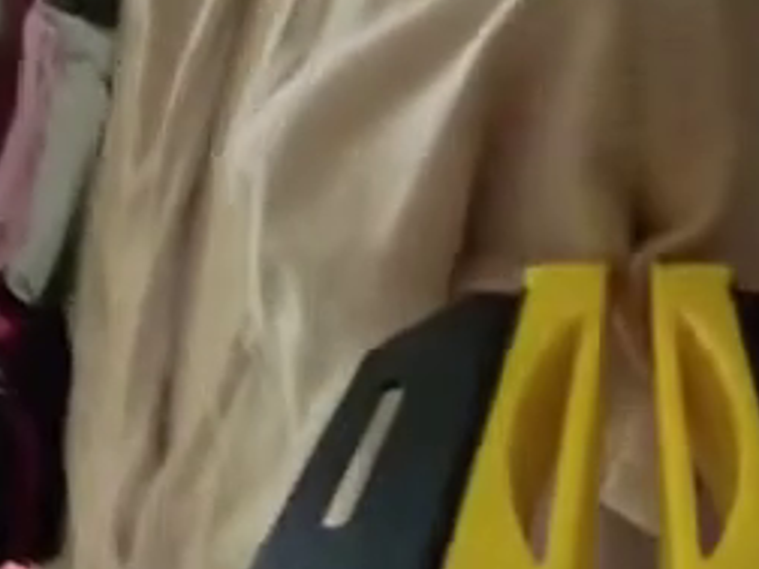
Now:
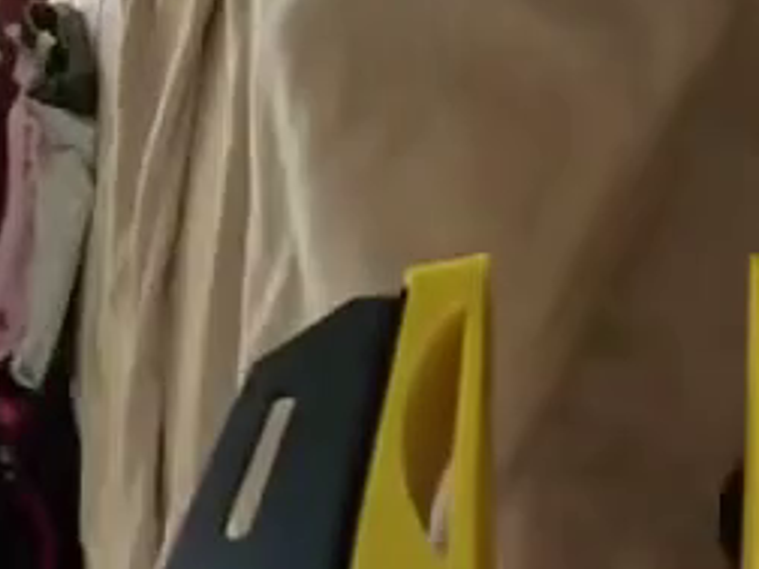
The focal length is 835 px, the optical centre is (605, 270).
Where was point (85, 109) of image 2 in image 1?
[104, 18]
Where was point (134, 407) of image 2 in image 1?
[142, 337]
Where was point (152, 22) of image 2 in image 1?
out of view
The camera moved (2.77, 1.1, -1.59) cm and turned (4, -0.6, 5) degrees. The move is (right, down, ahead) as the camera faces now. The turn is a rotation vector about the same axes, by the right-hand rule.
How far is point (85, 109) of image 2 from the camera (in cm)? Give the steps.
Match in image 1: (104, 18)
Lens distortion: too large to triangulate
Depth by eye ≈ 68.0 cm
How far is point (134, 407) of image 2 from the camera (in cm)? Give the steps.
Match in image 1: (142, 337)
Lens distortion: too large to triangulate
Depth by eye ≈ 49.1 cm
